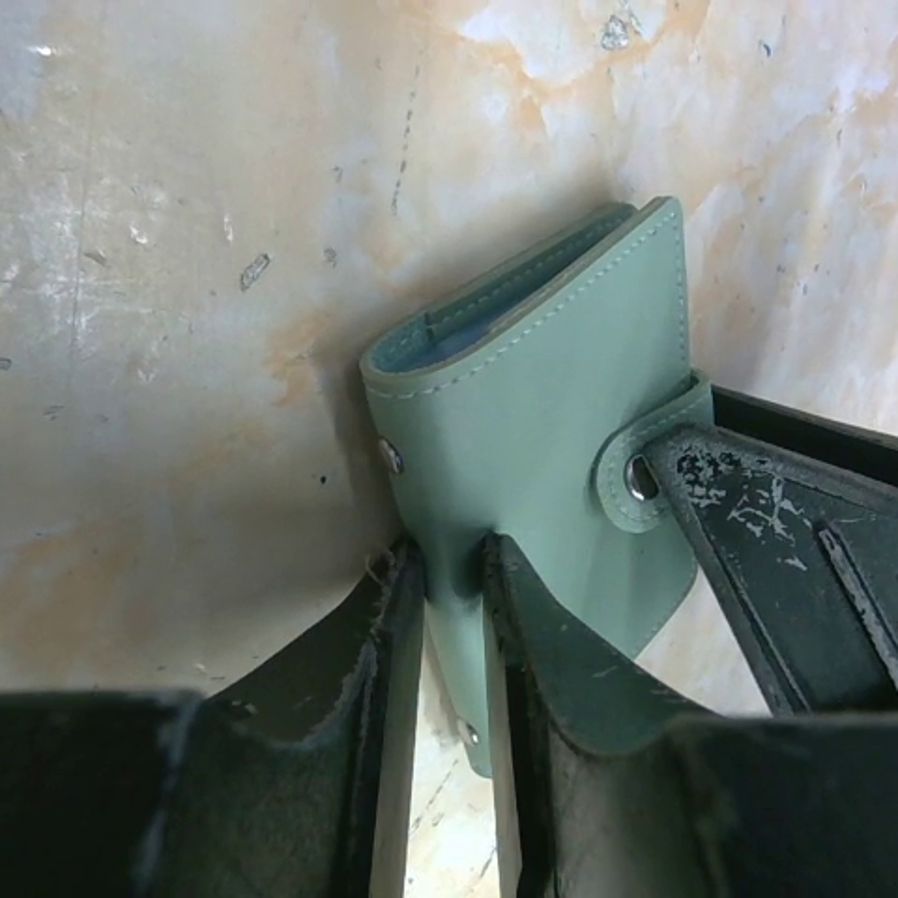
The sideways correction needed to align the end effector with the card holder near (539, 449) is 0.7 inches right.
